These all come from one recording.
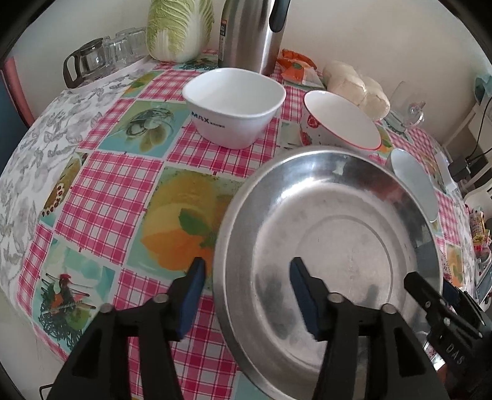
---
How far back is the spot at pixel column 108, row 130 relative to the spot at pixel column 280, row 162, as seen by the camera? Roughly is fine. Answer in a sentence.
The range offset of the spot at pixel column 108, row 130 beyond the spot at pixel column 280, row 162 is 7 centimetres.
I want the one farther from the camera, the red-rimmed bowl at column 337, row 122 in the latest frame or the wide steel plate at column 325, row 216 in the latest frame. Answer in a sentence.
Comparing how far the red-rimmed bowl at column 337, row 122 in the latest frame and the wide steel plate at column 325, row 216 in the latest frame are from the camera, the farther is the red-rimmed bowl.
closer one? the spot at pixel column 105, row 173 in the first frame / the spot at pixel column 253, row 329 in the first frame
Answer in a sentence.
Checking the spot at pixel column 105, row 173 in the first frame against the spot at pixel column 253, row 329 in the first frame, the one with less depth is the spot at pixel column 253, row 329 in the first frame.
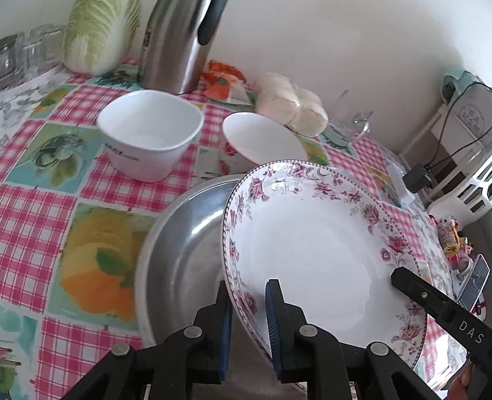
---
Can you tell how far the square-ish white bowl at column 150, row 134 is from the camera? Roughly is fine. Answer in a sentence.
The camera is separated from the square-ish white bowl at column 150, row 134 by 29 centimetres.
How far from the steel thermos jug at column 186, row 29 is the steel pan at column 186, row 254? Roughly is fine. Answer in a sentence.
A straight line from the steel pan at column 186, row 254 to the steel thermos jug at column 186, row 29 would be 35 centimetres long.
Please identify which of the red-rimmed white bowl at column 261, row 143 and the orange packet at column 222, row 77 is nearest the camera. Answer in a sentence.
Depth-wise, of the red-rimmed white bowl at column 261, row 143 and the orange packet at column 222, row 77, the nearer is the red-rimmed white bowl.
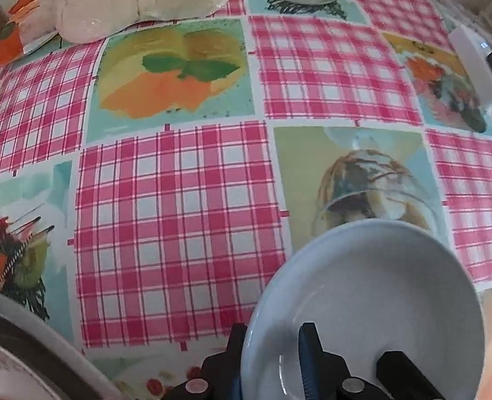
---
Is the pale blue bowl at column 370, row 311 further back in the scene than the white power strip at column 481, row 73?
no
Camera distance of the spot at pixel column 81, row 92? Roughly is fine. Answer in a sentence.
The distance between the camera and the spot at pixel column 81, row 92 comes out to 18 centimetres.
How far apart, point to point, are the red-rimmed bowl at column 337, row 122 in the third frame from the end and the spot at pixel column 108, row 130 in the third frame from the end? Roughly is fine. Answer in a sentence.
The distance from the red-rimmed bowl at column 337, row 122 in the third frame from the end to the spot at pixel column 108, row 130 in the third frame from the end is 34 centimetres.
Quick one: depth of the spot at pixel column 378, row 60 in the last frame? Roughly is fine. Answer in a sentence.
The z-distance from the camera to the spot at pixel column 378, row 60 in the last frame is 21 centimetres.
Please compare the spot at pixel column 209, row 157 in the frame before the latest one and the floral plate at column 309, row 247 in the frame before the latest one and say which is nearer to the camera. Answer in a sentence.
The spot at pixel column 209, row 157 in the frame before the latest one and the floral plate at column 309, row 247 in the frame before the latest one differ in depth, and the closer of them is the floral plate at column 309, row 247 in the frame before the latest one.
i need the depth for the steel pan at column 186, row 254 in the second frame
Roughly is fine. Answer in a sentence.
The depth at the steel pan at column 186, row 254 in the second frame is 18 centimetres.
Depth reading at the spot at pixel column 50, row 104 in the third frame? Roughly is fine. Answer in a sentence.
From where the picture was taken, the spot at pixel column 50, row 104 in the third frame is about 18 centimetres away.
